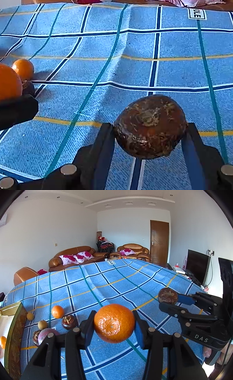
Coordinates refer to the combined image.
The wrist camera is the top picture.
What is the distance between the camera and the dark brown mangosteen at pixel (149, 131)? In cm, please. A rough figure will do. 10
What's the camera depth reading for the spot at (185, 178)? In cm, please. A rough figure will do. 16
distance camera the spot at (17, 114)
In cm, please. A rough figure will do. 13
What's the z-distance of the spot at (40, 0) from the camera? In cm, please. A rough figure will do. 129
